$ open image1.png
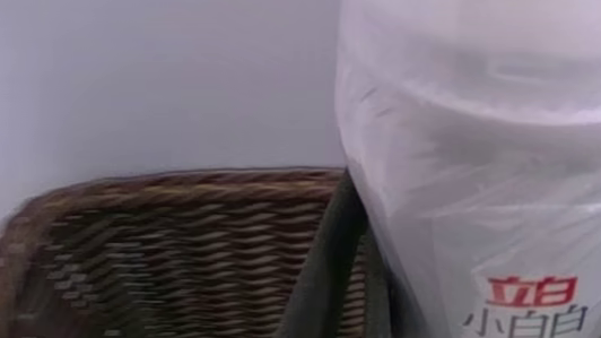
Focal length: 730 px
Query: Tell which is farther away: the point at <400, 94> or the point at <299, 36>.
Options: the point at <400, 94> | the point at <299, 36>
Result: the point at <299, 36>
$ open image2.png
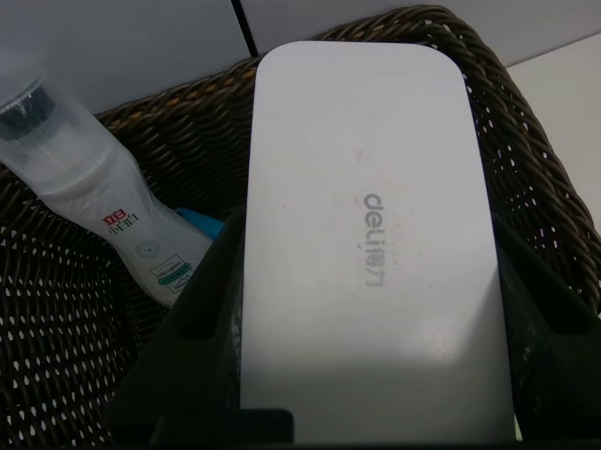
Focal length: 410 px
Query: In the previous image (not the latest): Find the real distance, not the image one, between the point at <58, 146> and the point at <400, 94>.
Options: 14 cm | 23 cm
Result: 23 cm
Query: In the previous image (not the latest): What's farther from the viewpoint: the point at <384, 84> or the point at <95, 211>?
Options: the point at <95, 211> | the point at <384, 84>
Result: the point at <95, 211>
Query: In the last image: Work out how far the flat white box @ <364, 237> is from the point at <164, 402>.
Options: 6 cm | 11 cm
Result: 6 cm
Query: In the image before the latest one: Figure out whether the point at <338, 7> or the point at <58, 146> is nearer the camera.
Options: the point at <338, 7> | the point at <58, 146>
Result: the point at <338, 7>
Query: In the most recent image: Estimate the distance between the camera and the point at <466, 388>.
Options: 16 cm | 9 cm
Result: 9 cm
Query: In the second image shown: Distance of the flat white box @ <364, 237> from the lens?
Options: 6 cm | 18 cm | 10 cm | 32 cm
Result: 10 cm
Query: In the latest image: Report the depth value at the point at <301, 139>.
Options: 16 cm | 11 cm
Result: 11 cm
